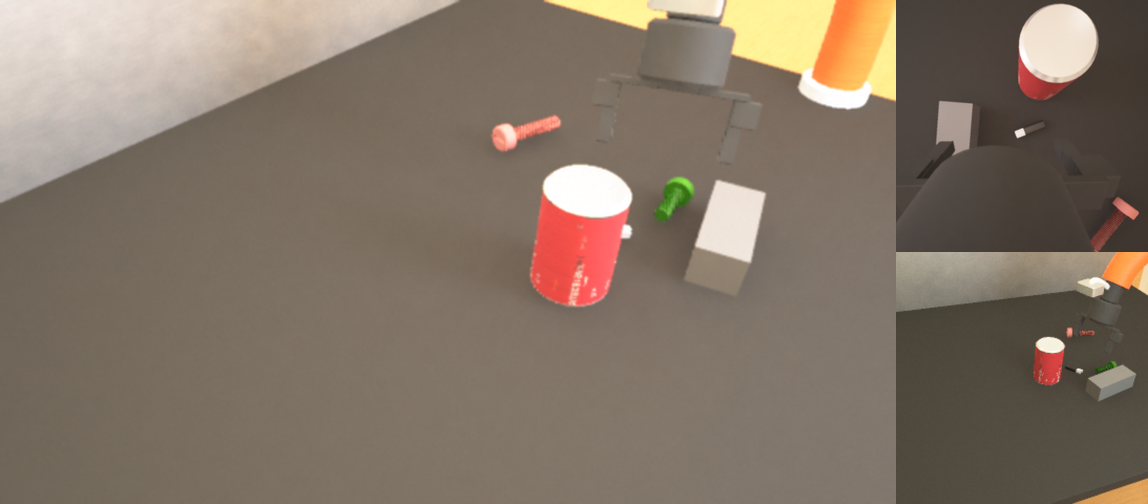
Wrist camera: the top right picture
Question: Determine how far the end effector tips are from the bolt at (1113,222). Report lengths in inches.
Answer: Approximately 8.9 in

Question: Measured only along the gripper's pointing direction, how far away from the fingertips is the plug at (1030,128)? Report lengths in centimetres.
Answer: Approximately 8.8 cm

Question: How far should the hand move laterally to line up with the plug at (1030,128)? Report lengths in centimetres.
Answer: Right by 3.9 cm

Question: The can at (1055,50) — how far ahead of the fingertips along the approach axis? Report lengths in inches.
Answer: Approximately 1.0 in

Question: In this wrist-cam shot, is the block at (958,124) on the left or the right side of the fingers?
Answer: Left

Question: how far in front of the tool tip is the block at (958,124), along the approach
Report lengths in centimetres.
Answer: Approximately 6.7 cm

